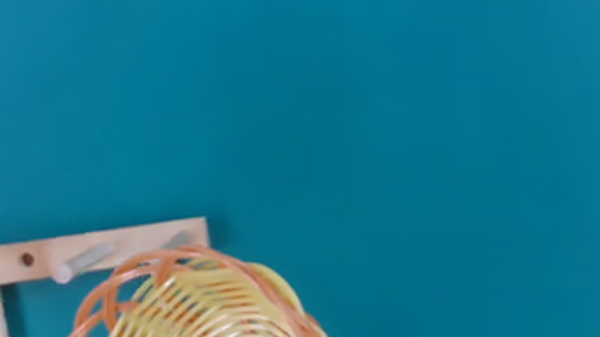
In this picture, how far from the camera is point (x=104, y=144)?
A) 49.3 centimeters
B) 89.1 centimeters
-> A
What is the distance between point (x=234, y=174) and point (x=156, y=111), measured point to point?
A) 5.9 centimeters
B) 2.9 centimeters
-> A
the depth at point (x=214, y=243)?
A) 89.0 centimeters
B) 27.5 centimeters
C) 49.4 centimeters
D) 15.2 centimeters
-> C
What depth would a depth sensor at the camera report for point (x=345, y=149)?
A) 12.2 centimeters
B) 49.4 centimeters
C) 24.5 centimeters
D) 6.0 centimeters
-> B
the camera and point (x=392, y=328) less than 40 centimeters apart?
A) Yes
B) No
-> B
